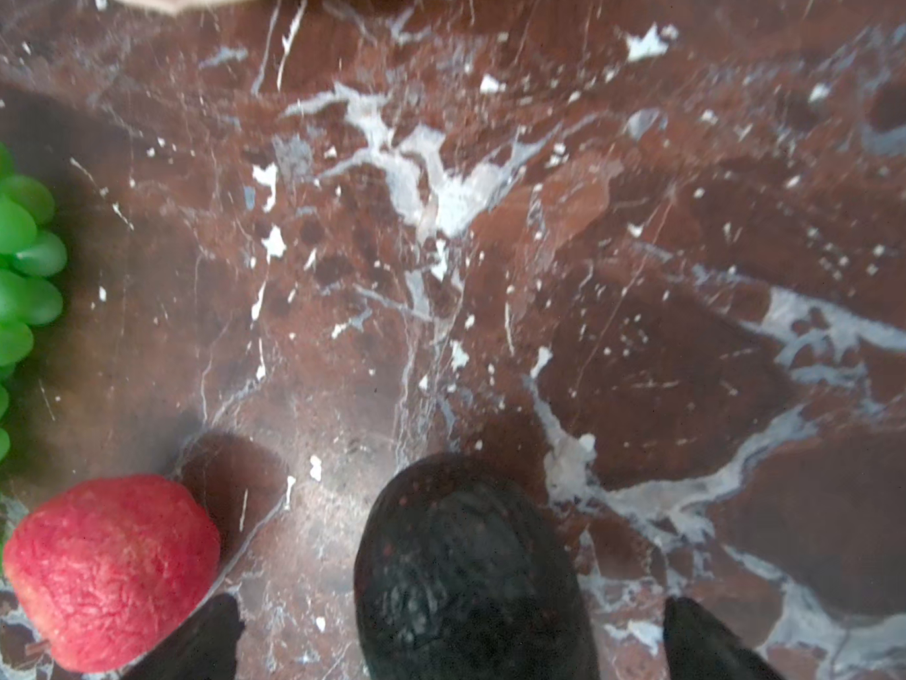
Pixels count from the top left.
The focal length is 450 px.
> For alignment with the dark pebbly avocado at [472, 618], what lateral step should the arm take, in cm? Number only. Positive means left.
-0.7
> I'm aiming for the red apple at [111, 558]: left or right from here?
left
> how far do I still have to push forward to be even with the red apple at [111, 558]
Give it in cm. Number only.
3.3
> Teleop check: in the wrist view, should I jog up or down to line up with the dark pebbly avocado at [472, 618], and how far, in cm? Number only. Count down as positive.
0.4
> depth from camera for the dark pebbly avocado at [472, 618]
Give it in cm. Number only.
9.8
